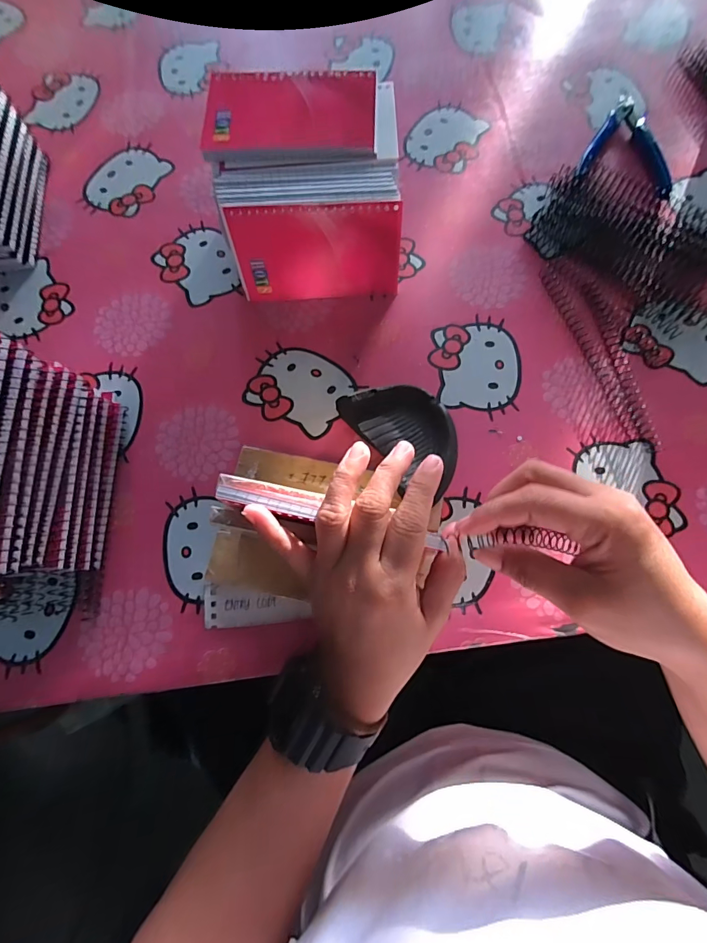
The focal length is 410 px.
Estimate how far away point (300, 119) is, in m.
0.310
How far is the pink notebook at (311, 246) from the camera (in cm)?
32.9
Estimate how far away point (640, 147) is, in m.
0.381
